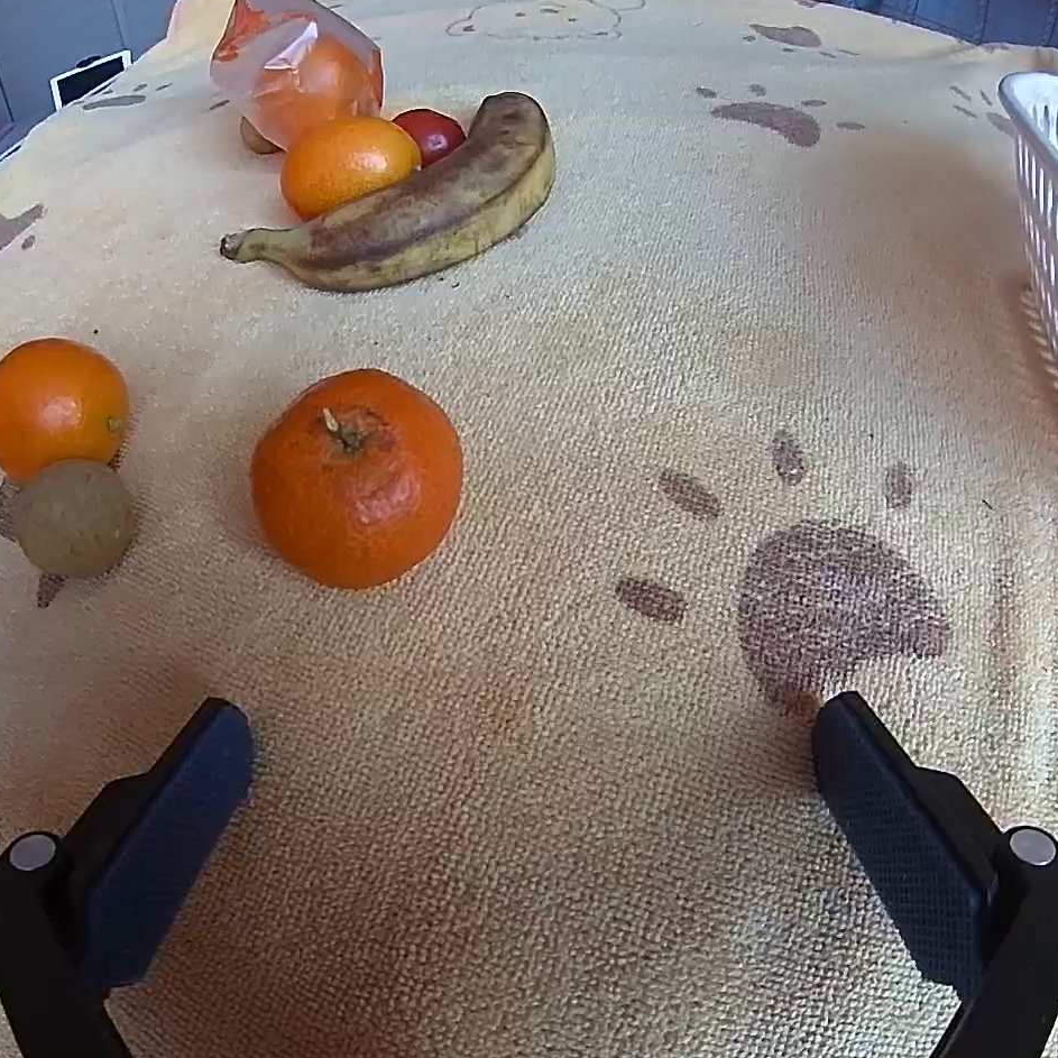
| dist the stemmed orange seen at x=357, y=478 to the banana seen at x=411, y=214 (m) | 0.094 |
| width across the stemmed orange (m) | 0.036 |
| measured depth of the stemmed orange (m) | 0.111 |
